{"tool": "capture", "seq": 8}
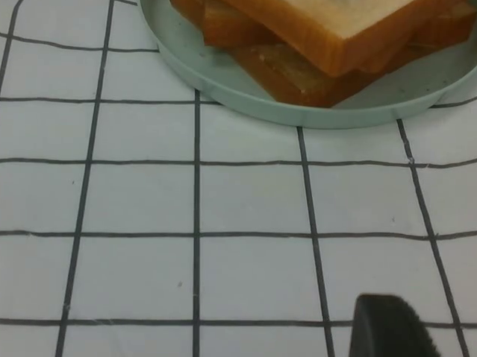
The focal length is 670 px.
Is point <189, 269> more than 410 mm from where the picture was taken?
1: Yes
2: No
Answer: 2
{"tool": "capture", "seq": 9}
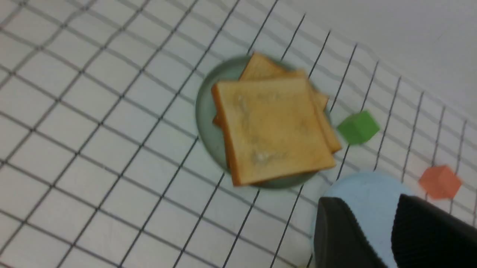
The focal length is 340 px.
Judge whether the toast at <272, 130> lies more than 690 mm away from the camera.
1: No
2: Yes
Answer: 1
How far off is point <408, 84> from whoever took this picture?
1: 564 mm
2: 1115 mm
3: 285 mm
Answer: 1
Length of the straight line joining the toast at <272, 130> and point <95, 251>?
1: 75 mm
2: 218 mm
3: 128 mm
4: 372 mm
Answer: 2
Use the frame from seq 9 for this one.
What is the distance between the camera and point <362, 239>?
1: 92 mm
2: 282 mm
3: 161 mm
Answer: 1
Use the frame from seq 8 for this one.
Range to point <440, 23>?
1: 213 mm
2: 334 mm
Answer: 2
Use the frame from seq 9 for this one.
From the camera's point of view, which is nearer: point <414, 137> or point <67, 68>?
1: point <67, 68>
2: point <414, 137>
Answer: 1
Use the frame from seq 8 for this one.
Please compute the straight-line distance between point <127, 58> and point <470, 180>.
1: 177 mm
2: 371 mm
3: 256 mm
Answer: 1
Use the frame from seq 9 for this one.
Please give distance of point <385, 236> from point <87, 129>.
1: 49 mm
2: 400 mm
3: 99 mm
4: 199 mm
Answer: 2
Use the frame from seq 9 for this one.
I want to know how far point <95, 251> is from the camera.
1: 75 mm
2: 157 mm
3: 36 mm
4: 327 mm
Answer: 4
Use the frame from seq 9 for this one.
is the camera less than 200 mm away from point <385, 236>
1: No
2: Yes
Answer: 1
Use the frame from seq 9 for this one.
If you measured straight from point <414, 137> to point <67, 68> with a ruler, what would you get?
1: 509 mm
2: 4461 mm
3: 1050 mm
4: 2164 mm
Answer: 1
